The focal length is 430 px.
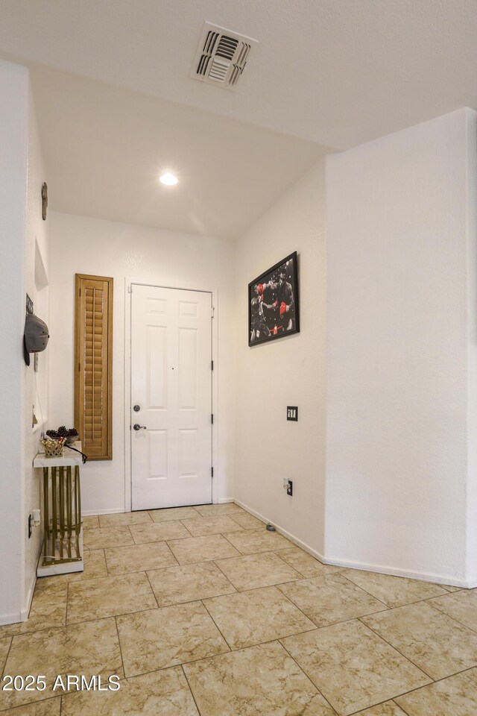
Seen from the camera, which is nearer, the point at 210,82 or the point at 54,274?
the point at 210,82

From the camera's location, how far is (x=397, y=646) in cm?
191

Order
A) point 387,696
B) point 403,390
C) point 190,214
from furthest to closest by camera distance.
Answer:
point 190,214, point 403,390, point 387,696

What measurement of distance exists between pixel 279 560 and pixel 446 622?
1.08 m

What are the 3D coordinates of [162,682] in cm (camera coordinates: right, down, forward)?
(-30, 127, 168)

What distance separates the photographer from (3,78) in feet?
6.97

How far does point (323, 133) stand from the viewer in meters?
2.70

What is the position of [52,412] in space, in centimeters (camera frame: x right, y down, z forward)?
(-164, 48, 376)

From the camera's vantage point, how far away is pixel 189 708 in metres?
1.54

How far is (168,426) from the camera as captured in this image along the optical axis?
418 cm

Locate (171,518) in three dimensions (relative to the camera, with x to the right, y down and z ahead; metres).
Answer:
(-0.60, 1.44, 3.81)

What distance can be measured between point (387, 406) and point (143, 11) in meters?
2.42

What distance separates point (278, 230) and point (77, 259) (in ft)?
6.08

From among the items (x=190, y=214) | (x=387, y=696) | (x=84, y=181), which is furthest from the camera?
(x=190, y=214)

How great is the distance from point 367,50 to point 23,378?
7.73 feet

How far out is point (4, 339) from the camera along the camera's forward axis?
6.93 feet

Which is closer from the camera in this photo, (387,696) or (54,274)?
(387,696)

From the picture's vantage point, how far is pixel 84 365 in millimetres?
3873

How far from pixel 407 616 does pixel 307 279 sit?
7.09 feet

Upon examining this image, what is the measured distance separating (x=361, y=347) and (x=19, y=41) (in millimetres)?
2454

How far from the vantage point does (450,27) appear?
196 cm

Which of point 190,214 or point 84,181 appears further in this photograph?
point 190,214

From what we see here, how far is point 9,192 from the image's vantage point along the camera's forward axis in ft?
7.02
